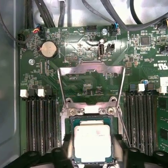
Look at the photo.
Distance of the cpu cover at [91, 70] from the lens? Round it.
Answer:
Somewhere near 18 centimetres.
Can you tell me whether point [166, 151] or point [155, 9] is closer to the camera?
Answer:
point [166, 151]
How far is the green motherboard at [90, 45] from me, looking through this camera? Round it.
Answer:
18 centimetres from the camera.
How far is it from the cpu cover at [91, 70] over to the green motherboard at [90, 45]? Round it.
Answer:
Roughly 3 centimetres in a straight line.
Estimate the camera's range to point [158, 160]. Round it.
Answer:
It's roughly 10 centimetres from the lens.
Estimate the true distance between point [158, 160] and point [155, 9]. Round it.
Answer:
I'd say 19 centimetres.
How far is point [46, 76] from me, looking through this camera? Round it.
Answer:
Depth: 18 centimetres.
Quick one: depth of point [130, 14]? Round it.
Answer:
Maybe 19 centimetres.
